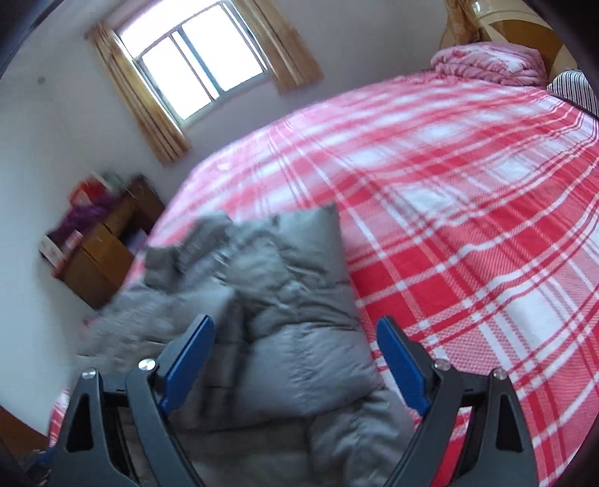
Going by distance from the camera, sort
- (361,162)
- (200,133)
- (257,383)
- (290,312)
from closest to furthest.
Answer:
1. (257,383)
2. (290,312)
3. (361,162)
4. (200,133)

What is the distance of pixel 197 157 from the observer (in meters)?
1.80

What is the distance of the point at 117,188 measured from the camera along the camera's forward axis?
1.59 meters

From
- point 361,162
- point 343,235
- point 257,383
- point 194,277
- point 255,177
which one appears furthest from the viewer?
point 255,177

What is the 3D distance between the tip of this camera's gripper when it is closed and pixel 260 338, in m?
0.06

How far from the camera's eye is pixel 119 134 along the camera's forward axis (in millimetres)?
1477

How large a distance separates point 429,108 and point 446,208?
0.44m

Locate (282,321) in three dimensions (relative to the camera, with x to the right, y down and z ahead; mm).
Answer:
(-7, 48, 170)

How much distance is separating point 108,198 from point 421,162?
74.80 inches

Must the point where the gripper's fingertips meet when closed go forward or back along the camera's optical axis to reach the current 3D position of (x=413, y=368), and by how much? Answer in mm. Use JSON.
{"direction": "back", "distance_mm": 61}

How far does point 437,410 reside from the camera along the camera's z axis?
0.05 metres

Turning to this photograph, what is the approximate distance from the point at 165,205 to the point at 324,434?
7.874 feet

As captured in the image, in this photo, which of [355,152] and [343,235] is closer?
[343,235]

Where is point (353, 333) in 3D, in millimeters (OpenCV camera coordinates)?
(42, 51, 146)

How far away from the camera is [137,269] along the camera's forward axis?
51.6 cm

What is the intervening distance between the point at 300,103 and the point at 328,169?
1.66 metres

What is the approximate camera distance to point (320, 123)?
0.68 meters

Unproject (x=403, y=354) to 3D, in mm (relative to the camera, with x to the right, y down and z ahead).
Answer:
(44, 38, 77)

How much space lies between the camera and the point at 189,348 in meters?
0.08

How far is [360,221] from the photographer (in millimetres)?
255

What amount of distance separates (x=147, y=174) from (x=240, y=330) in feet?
7.43

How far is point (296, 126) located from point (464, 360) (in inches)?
36.22

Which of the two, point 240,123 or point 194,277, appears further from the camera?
point 240,123

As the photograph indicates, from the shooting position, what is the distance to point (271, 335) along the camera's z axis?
0.547ft

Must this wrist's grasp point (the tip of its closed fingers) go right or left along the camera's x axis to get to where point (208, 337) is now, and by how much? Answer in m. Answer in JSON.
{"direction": "left", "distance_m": 0.042}

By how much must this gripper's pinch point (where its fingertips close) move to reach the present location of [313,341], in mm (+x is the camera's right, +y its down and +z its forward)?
(13, 19, 19)
